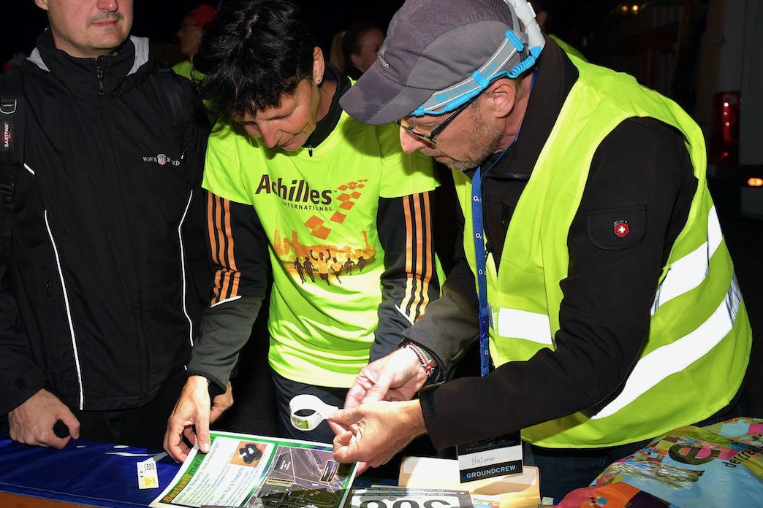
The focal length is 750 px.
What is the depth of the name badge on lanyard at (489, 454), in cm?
158.6
